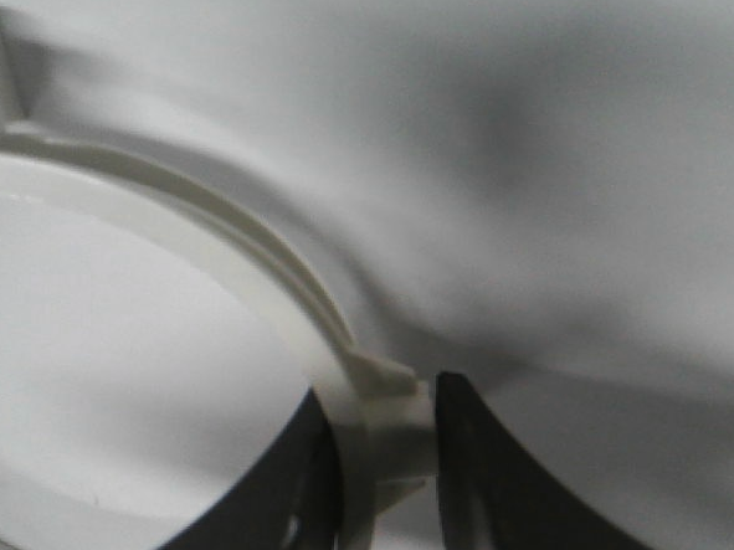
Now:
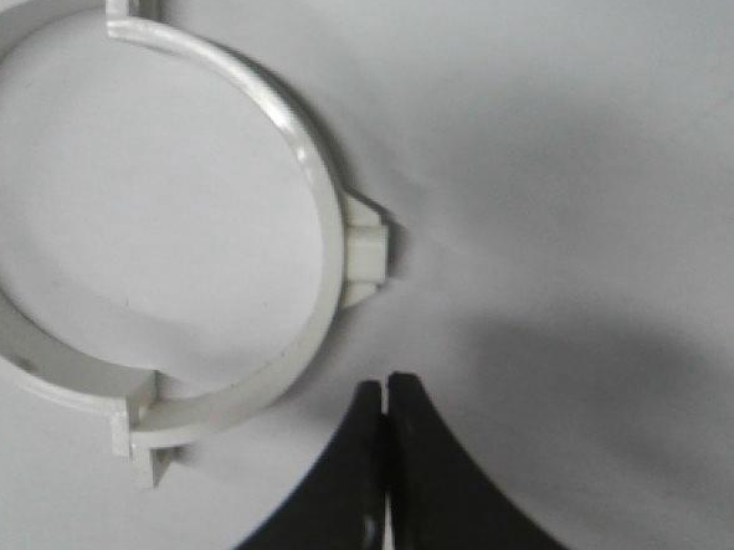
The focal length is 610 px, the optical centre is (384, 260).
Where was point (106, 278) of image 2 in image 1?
[64, 479]
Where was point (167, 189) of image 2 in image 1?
[130, 361]
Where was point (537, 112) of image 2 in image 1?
[659, 218]
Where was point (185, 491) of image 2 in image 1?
out of view
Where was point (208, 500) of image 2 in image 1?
out of view
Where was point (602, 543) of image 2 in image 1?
out of view
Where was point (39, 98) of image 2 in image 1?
out of view
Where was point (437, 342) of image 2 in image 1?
hidden
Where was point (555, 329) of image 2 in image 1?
[688, 498]
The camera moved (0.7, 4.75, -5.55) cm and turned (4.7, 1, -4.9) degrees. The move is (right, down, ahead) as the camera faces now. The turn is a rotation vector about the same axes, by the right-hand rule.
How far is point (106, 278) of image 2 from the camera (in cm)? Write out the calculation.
In image 1: (64, 479)
Lens distortion: small
Without the rotation = (64, 479) rotated by (-4.7, -1, 4.9) degrees = (19, 509)
Shift in y = 509 - 278 = 231 px
Pixels from centre = 509 - 260 = 249 px
Depth = (focal length * move down - pixels from centre * move ahead) / shift = (610 * 4.75 - 249 * (-5.55)) / 231 = (2897.5 - (-1381.95)) / 231 = 4279.45 / 231 = 18.5 cm
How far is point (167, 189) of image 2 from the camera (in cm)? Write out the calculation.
In image 1: (130, 361)
Lens distortion: small
Without the rotation = (130, 361) rotated by (-4.7, -1, 4.9) degrees = (103, 391)
Shift in y = 391 - 189 = 202 px
Pixels from centre = 391 - 260 = 131 px
Depth = (focal length * move down - pixels from centre * move ahead) / shift = (610 * 4.75 - 131 * (-5.55)) / 202 = (2897.5 - (-727.05)) / 202 = 3624.55 / 202 = 17.9 cm
